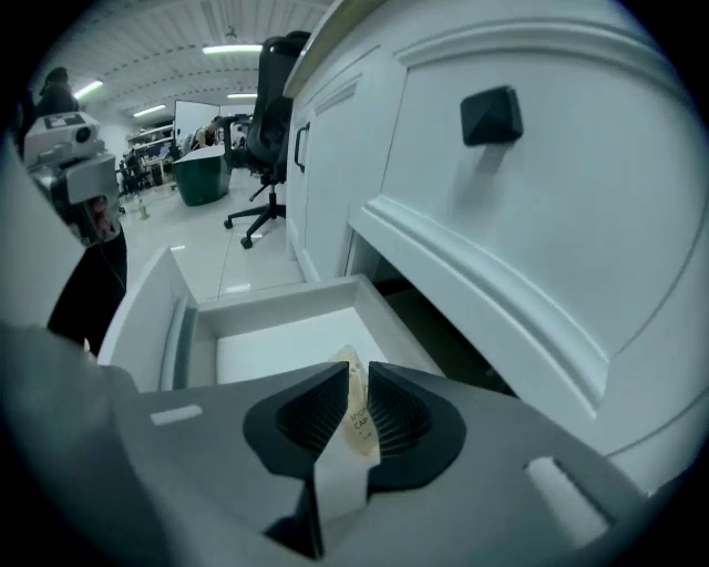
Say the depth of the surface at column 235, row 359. Roughly 169 millimeters from the viewpoint.
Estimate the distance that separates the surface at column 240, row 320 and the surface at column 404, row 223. About 211 millimeters, straight-line.
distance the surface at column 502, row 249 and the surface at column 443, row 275 Approximately 36 millimeters.
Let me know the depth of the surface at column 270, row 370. I'd estimate 173 millimeters.
